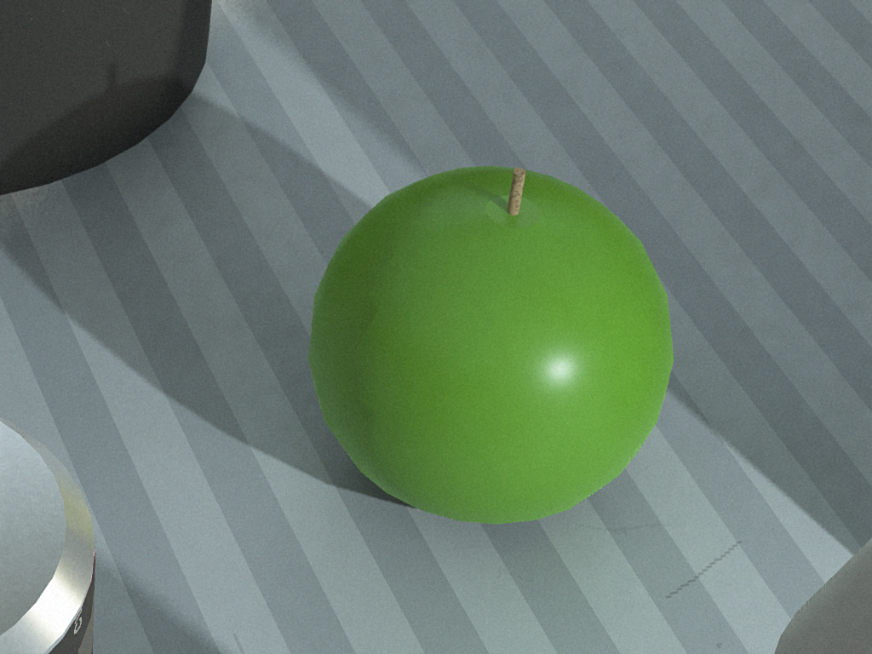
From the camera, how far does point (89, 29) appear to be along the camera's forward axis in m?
0.564

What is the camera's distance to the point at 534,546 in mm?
508

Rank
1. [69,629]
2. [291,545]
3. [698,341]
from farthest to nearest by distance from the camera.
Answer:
[698,341] > [291,545] > [69,629]

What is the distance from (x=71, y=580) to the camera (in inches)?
12.66

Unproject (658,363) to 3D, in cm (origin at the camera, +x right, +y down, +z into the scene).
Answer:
(4.6, 0.7, 48.4)

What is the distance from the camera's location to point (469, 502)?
481 mm

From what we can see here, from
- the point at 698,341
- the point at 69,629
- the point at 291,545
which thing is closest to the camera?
the point at 69,629

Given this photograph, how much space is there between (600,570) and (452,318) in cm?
7.4

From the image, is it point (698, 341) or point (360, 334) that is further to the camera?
point (698, 341)

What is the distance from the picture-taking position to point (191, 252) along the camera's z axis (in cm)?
57.2

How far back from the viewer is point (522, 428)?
0.467 metres

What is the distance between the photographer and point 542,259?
0.471 meters

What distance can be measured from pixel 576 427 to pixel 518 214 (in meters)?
0.045

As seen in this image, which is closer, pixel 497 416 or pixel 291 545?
pixel 497 416

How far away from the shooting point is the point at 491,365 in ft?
1.521

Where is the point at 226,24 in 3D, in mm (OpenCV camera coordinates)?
(-58, -84, 651)

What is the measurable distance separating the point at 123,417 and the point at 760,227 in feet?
0.592

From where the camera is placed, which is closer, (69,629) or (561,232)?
(69,629)

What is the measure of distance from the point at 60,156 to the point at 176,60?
4.2cm

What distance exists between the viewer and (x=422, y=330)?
0.466 meters

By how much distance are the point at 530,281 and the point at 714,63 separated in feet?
0.708

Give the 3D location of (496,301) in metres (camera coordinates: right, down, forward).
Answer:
(0.012, -0.005, 0.465)

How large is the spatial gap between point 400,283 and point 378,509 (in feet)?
0.206
